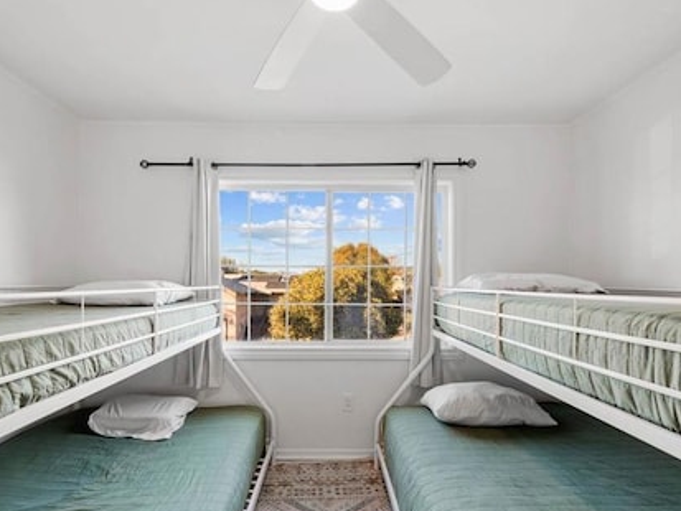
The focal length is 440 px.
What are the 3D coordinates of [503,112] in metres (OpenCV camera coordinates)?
(1.10, -0.95, 3.04)

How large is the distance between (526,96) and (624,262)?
3.90 feet

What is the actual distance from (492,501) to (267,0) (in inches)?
85.3

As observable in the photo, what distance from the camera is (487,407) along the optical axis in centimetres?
246

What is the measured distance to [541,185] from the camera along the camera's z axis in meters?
3.25

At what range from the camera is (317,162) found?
3.20m

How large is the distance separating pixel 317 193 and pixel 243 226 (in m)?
0.61

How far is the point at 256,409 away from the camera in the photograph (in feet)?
9.63

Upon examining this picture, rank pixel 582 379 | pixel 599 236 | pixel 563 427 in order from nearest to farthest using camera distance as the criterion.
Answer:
1. pixel 582 379
2. pixel 563 427
3. pixel 599 236

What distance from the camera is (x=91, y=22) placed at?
201 centimetres

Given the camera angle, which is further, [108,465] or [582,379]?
[108,465]

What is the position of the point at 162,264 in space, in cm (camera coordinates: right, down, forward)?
(-127, 7, 314)

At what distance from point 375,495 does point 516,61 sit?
2.53 meters

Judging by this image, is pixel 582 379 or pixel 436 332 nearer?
pixel 582 379

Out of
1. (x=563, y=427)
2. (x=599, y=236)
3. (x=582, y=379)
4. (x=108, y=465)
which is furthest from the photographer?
(x=599, y=236)

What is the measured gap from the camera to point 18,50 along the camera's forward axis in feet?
7.47

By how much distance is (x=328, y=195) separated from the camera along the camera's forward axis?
3318mm

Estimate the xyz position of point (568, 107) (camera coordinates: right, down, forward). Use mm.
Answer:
(1501, -965, 2987)

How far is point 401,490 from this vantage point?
2.06 m

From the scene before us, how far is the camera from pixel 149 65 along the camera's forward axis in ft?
7.83

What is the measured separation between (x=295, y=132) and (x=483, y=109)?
4.22 feet

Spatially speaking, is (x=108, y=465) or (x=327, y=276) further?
(x=327, y=276)

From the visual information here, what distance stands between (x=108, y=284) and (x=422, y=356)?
210 centimetres
